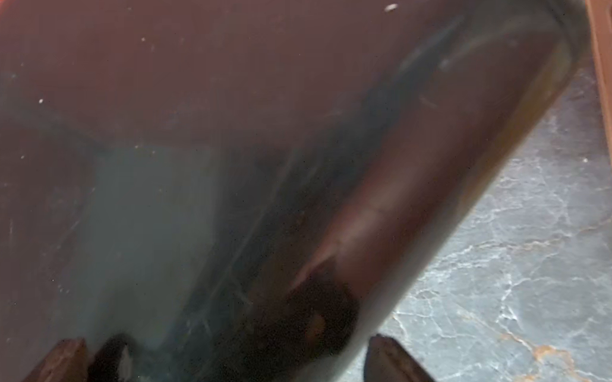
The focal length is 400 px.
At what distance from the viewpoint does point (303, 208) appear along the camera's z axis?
9.4 cm

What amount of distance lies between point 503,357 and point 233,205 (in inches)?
8.26

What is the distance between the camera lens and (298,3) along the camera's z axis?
0.11 m

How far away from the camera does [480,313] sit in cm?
25.9

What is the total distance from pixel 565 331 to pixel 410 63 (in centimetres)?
20.6

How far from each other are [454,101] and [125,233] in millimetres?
86

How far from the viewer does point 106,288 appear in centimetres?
9.9

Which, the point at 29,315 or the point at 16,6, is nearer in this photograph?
the point at 29,315

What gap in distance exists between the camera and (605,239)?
0.26 m

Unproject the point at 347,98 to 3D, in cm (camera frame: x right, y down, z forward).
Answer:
(0.9, -2.2, 10.1)

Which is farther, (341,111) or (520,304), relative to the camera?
(520,304)

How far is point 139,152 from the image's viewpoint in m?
0.11

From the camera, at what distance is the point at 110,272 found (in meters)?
0.10

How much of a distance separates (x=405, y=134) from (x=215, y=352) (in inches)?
2.42

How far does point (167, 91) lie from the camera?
11.4cm

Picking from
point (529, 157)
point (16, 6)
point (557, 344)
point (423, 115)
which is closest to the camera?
point (423, 115)

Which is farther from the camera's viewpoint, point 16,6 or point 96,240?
point 16,6

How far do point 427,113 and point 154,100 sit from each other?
7.5 cm

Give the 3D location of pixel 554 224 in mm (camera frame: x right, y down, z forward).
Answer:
(133, 14, 262)

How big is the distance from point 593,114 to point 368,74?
0.22 meters

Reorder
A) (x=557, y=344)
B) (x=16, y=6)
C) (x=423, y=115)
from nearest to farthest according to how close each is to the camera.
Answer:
(x=423, y=115), (x=16, y=6), (x=557, y=344)

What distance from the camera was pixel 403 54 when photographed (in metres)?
0.10

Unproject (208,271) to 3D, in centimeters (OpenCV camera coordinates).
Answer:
(-2.4, 1.7, 9.4)
